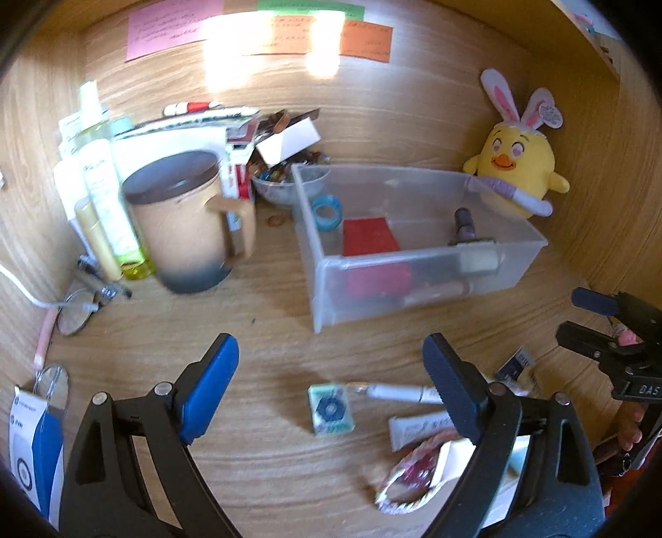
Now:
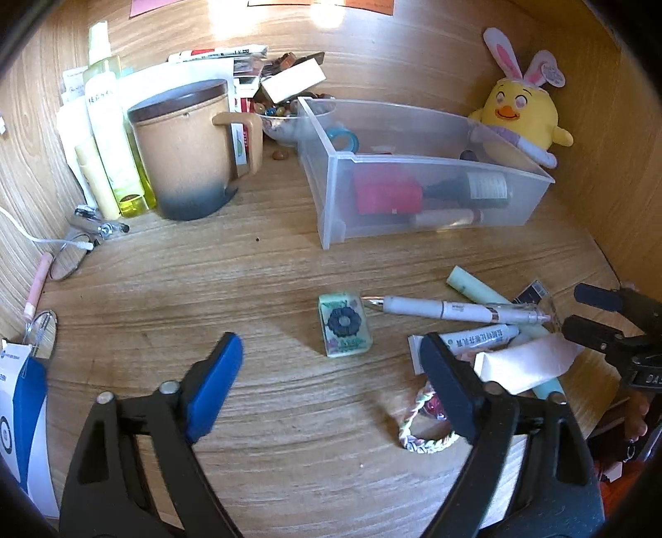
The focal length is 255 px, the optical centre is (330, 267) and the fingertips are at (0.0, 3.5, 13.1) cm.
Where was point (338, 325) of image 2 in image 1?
[325, 412]
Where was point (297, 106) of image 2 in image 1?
[291, 173]
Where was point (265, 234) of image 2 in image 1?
[260, 314]
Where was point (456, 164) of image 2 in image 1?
[444, 253]
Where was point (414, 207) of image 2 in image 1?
[402, 291]
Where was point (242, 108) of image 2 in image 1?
[236, 176]
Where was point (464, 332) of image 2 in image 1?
[441, 413]
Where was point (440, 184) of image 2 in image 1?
[429, 264]
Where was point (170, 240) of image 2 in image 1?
[171, 313]
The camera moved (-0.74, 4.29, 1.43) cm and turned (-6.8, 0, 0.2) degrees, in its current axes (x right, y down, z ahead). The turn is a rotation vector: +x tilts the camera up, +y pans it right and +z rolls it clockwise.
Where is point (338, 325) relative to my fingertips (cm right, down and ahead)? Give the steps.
Match in image 1: (325, 412)
Lens distortion: too large to triangulate
Depth ≈ 13.9 cm
Right of the camera = (x - centre x) × depth / focal length = (338 - 330) × 13.9 / 255 = 0.4 cm
Down from the camera = (y - centre y) × depth / focal length = (325 - 267) × 13.9 / 255 = 3.2 cm
Offset = (right, down, depth) - fingertips = (0.4, 3.2, 13.9) - (0.0, 3.5, 13.1) = (0.4, -0.3, 0.8) cm
Is that point where the fingertips would close? maybe
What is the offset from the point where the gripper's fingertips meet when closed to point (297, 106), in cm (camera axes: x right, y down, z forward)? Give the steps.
Match in image 1: (291, 173)
Lens distortion: too large to triangulate
Depth ≈ 24.5 cm
Right of the camera ≈ -3.8 cm
Down from the camera ≈ -18.2 cm
Offset = (right, down, depth) - fingertips = (-3.8, -18.2, 24.5) - (0.0, 3.5, 13.1) = (-3.8, -21.7, 11.4) cm
Is that point where the fingertips would close? no
